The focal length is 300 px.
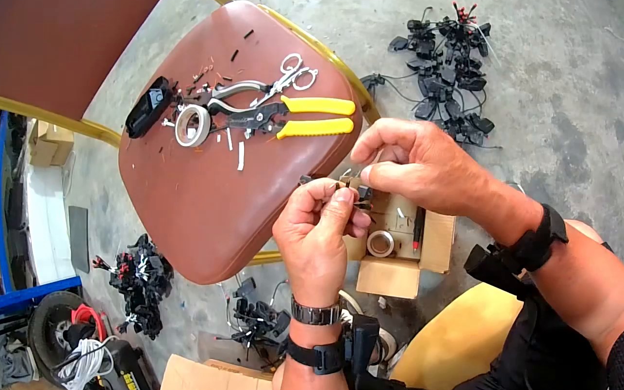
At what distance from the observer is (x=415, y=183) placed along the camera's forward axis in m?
0.23

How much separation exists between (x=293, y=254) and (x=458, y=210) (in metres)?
0.15

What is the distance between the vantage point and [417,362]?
45.7 cm

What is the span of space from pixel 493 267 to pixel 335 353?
7.39 inches

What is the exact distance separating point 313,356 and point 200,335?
2.884ft

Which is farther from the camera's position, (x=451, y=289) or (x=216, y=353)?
(x=216, y=353)

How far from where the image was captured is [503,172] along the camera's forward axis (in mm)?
670

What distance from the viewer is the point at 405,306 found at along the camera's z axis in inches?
29.11

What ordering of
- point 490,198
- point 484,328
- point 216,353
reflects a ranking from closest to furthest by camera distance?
point 490,198
point 484,328
point 216,353

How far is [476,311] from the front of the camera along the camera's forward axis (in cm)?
45.6

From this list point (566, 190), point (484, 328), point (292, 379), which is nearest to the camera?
point (292, 379)

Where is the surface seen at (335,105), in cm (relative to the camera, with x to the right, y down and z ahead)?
(2.5, -10.7, 34.5)

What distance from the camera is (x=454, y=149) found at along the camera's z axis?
0.23 m

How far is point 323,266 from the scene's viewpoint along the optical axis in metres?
0.27

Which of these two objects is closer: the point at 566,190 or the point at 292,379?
the point at 292,379

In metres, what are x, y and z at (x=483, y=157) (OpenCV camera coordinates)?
(0.462, -0.113, 0.714)

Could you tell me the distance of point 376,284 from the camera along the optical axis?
65.0cm

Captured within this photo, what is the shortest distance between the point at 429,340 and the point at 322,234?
36.8cm

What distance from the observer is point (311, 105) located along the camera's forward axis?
351 mm

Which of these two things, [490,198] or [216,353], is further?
[216,353]

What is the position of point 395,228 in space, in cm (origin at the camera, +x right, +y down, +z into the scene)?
(21.8, 8.7, 75.4)

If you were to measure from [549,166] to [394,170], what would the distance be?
0.69 metres

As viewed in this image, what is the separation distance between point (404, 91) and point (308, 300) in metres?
0.69
